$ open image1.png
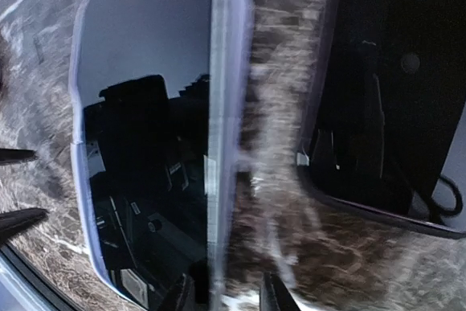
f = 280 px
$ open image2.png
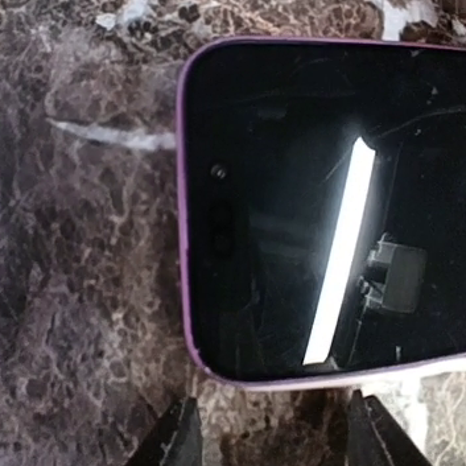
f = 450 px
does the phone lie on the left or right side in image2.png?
Right.
